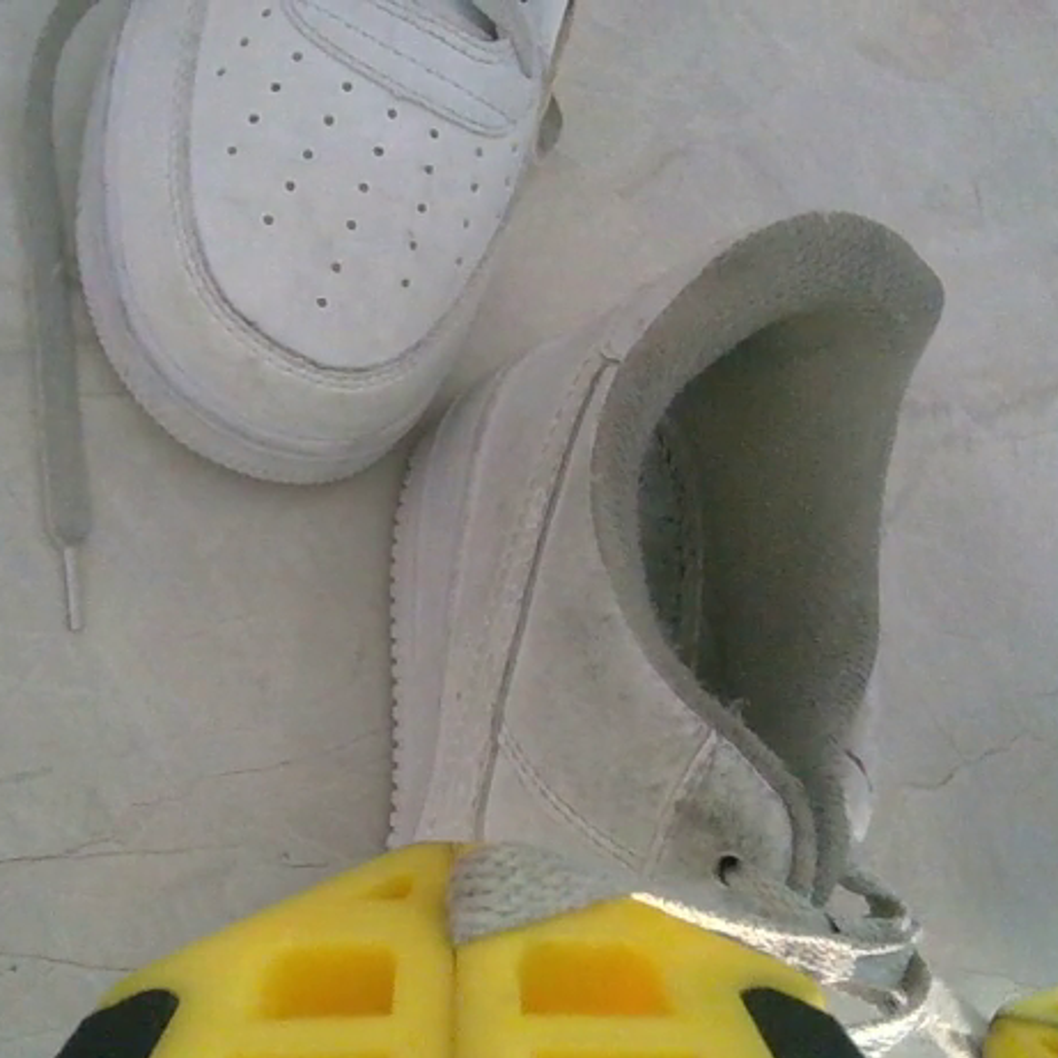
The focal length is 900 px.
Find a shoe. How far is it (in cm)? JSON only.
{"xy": [304, 166], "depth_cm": 17.0}
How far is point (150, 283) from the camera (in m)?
0.173
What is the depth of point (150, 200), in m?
0.172
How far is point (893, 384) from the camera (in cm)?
16.2
